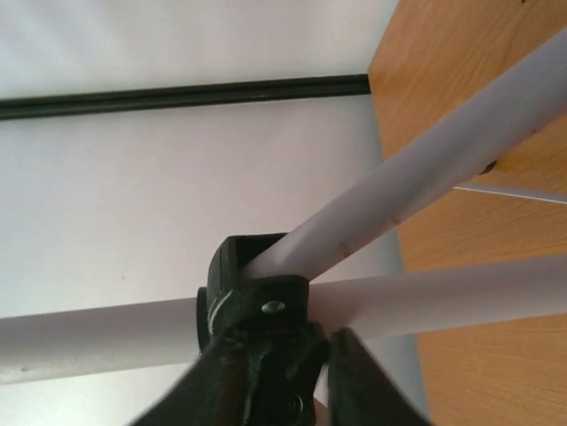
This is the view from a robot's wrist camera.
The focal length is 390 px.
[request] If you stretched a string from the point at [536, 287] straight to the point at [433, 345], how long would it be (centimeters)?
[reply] Around 45.4 centimeters.
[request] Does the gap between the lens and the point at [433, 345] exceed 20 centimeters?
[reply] yes
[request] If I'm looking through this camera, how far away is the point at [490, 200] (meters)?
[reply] That's 0.375 meters.
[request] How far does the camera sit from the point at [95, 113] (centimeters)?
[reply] Around 71.7 centimeters.
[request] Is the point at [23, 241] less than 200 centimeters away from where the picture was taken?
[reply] yes
